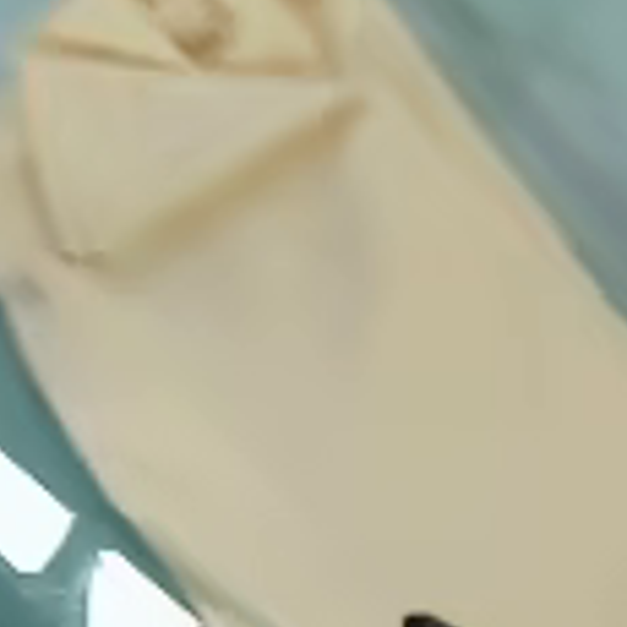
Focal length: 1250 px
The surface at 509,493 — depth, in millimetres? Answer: Maybe 390 mm.
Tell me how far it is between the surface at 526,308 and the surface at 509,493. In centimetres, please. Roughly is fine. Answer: My estimate is 6 cm.
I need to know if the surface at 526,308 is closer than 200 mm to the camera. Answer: nope
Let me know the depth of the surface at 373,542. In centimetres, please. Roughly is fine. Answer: The depth is 42 cm.
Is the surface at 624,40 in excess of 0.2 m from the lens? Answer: yep
